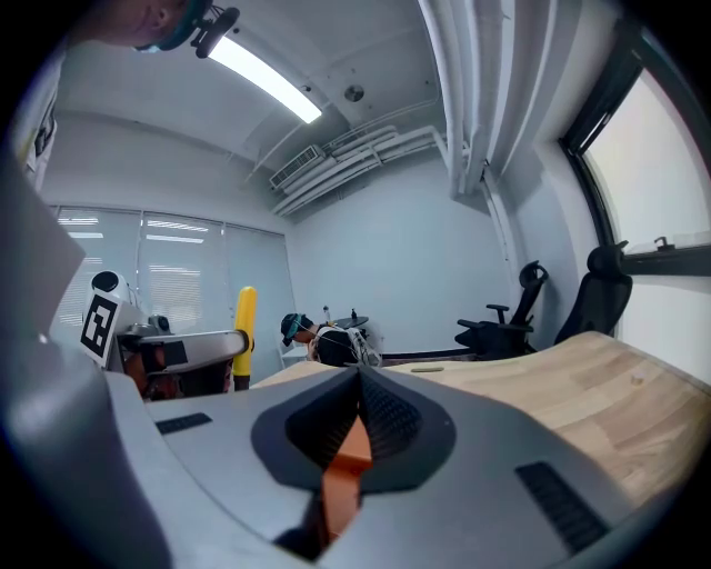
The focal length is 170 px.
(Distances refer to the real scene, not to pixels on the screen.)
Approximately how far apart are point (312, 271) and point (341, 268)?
55.8 centimetres

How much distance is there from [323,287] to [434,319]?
5.525 feet

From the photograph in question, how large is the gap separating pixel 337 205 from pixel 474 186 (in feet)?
6.413

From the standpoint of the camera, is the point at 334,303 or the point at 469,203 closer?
the point at 469,203

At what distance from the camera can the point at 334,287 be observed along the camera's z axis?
2543 mm

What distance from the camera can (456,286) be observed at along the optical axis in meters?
1.804

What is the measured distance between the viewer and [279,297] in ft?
8.140

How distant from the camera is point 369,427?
74 millimetres

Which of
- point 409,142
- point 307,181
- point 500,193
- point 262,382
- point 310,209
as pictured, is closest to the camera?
point 262,382

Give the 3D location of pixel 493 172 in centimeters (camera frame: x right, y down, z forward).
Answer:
(135.4, -111.3, 121.8)

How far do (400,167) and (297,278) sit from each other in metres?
2.411

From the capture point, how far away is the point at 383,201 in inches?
86.62

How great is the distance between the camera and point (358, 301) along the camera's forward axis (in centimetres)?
238.3

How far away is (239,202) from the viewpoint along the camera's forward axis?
210.3 cm

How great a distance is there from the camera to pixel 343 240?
247.8 cm

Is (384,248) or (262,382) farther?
(384,248)

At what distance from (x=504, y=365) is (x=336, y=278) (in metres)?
2.298

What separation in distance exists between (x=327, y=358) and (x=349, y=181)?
2577 millimetres

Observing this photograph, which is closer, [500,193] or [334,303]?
[500,193]

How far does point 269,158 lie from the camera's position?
204.6 cm

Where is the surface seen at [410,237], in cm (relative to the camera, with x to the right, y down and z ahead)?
(66.8, -59.9, 204.4)

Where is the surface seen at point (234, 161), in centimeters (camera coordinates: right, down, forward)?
(-201.4, -201.1, 202.1)

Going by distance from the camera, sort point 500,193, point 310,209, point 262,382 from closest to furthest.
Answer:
point 262,382
point 500,193
point 310,209
